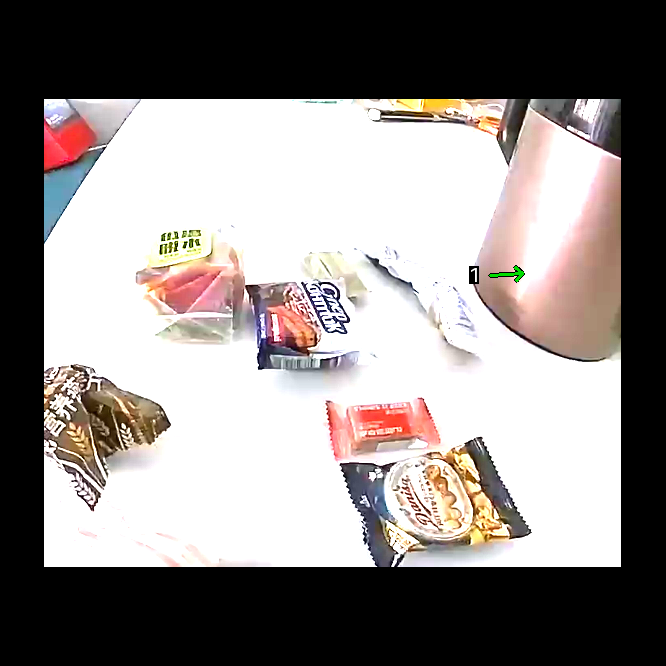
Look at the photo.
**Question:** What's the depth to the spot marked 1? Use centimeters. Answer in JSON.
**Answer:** {"estimate_cm": 35.3}

